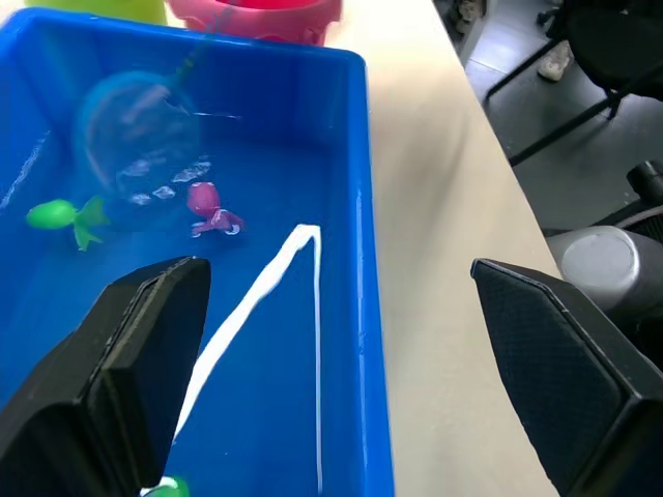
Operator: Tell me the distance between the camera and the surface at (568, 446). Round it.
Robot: 7 cm
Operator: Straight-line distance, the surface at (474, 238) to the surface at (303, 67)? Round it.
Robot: 16 cm
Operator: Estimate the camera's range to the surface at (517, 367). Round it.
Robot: 8 cm
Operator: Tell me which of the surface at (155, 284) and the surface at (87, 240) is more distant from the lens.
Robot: the surface at (87, 240)
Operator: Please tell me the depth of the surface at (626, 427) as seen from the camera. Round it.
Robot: 6 cm
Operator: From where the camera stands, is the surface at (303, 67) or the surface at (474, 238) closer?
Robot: the surface at (303, 67)
